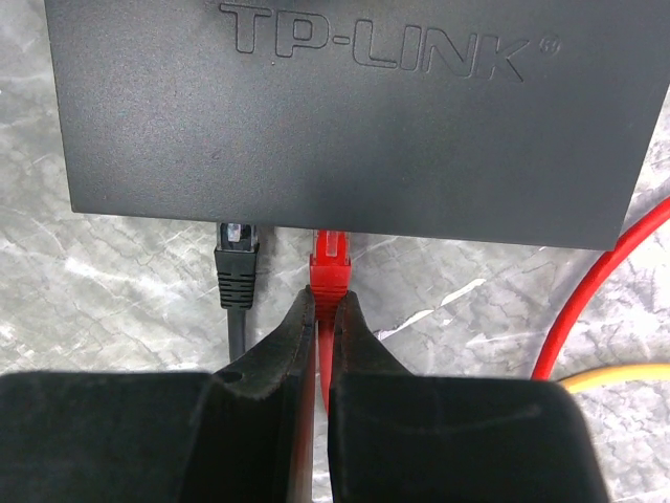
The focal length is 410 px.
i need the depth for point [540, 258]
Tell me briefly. Somewhere near 6.0 inches.
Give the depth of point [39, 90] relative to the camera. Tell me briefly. Somewhere near 4.9 inches.
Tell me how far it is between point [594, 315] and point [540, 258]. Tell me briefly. roughly 1.4 inches
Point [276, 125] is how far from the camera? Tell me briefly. 4.1 inches or so.
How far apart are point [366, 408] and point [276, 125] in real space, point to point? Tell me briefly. Straight line: 3.5 inches.
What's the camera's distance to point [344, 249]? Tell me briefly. Roughly 5.2 inches from the viewpoint.
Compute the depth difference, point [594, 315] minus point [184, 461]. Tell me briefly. Roughly 5.2 inches farther from the camera.
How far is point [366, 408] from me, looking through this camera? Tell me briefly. Somewhere near 1.2 inches.
